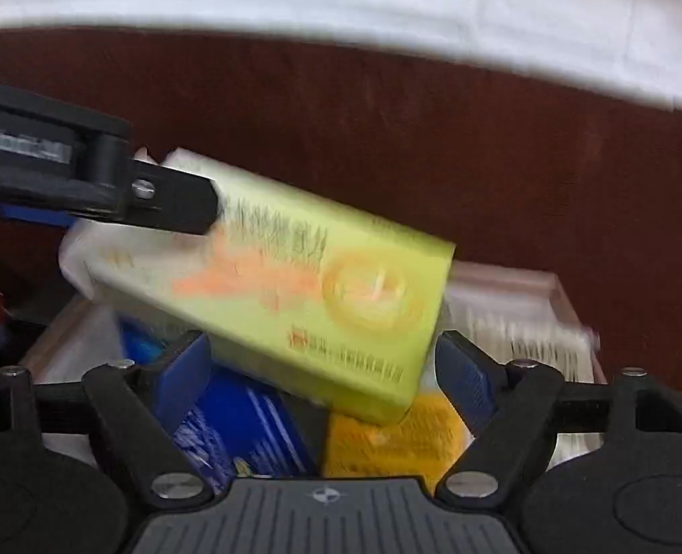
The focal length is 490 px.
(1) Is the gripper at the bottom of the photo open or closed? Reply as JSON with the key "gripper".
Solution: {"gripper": "open"}
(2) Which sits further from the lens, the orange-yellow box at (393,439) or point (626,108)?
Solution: point (626,108)
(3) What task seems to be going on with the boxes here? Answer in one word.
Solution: Picking
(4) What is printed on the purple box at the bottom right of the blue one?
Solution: There is no purple box there; the box to the right of the blue one is orange-yellow.
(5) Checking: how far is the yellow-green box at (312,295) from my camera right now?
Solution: 14.4 cm
